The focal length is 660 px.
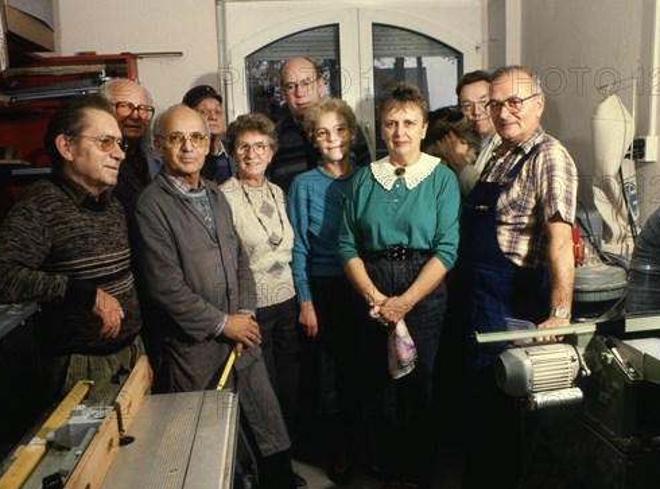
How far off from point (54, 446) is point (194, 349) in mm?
786

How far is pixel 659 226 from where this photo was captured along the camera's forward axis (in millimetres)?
1731

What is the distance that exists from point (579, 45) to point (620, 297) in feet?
4.92

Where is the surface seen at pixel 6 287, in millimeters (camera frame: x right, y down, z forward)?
(-826, 110, 1700)

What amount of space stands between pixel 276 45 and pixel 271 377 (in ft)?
7.48

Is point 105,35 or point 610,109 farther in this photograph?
point 105,35

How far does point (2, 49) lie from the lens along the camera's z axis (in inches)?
106

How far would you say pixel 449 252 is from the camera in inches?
88.9

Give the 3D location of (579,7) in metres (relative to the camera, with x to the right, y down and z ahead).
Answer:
(1.26, -1.19, 3.29)

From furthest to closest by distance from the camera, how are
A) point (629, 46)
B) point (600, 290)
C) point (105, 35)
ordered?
point (105, 35), point (629, 46), point (600, 290)

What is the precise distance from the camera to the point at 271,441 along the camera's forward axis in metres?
2.30

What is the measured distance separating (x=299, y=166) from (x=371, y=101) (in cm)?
136

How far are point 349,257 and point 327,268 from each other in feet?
0.70

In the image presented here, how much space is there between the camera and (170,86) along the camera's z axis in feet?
12.2

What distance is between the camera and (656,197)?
263 centimetres

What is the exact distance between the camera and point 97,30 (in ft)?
12.1

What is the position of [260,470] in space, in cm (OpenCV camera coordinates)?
(-25, 82, 237)

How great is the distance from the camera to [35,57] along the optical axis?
327 cm

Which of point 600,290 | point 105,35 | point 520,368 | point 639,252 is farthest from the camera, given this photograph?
point 105,35

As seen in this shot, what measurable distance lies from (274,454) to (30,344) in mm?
1050

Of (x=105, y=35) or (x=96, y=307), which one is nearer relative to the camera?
(x=96, y=307)

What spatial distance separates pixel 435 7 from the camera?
4.09 metres

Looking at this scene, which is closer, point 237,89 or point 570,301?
point 570,301
